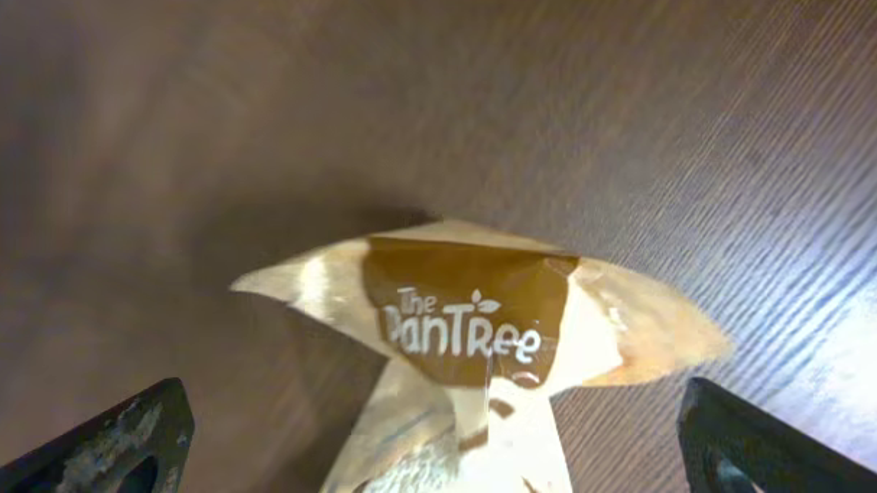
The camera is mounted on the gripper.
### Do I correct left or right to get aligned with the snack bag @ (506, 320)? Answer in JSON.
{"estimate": "right"}

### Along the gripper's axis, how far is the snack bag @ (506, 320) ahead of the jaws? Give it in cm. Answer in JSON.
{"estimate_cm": 4.7}

